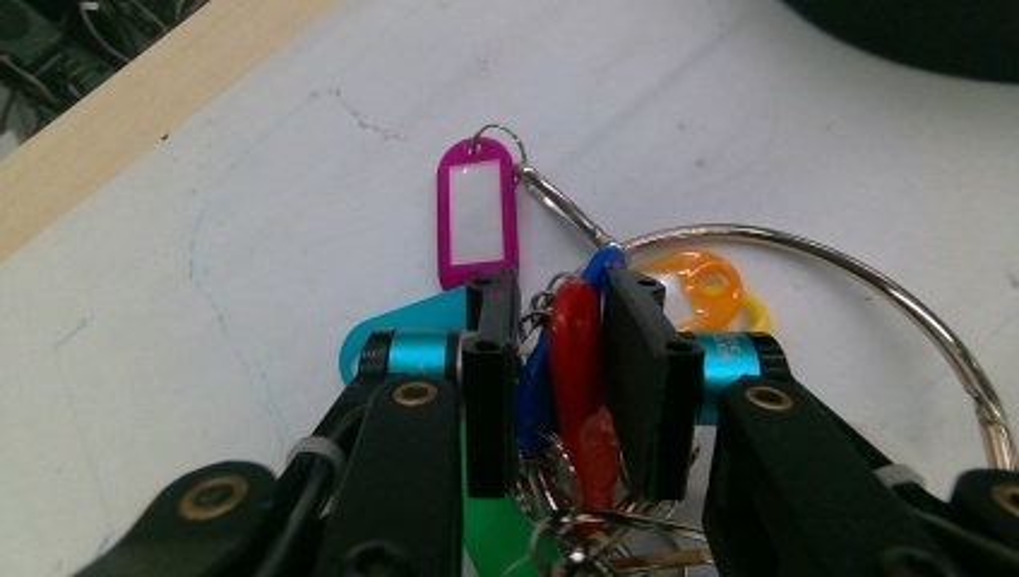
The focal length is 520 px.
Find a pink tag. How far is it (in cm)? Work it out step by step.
Position in the image: (477, 164)
Endpoints: (438, 212), (515, 212)
Size in the image = 515 - 438 = 77 px
Actual size ≈ 2.1 cm
Distance from the camera = focal length * actual size / size in the image = 520 * 2.1 / 77 = 14.2 cm
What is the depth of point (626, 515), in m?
0.084
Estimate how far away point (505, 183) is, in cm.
14.4
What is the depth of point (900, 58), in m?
0.131
